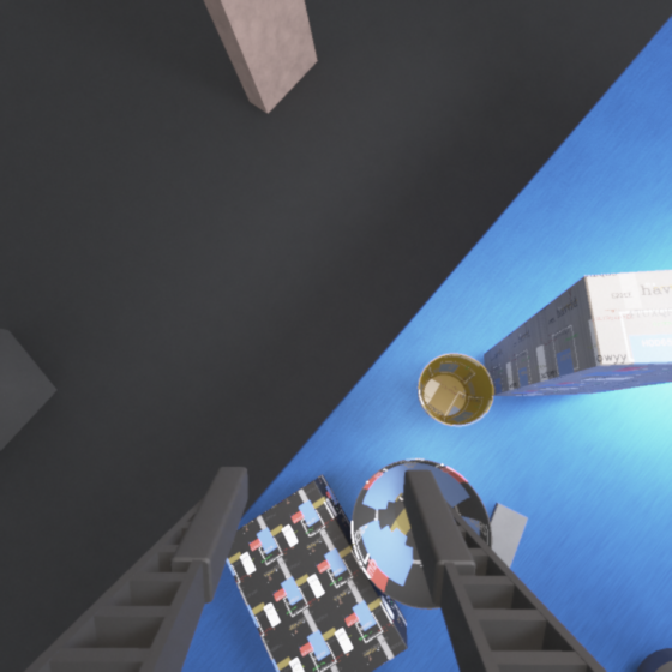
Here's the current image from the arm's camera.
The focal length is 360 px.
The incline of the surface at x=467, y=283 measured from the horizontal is 0 deg.
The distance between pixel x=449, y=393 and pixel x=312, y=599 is 0.26 meters.
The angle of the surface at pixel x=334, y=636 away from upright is 90 deg.
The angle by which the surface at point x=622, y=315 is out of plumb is 90 deg.
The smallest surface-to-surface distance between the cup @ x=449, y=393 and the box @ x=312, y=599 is 0.14 meters.
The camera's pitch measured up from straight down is 16 deg.
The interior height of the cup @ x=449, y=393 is 0.08 meters.
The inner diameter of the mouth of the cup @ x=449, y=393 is 0.07 meters.
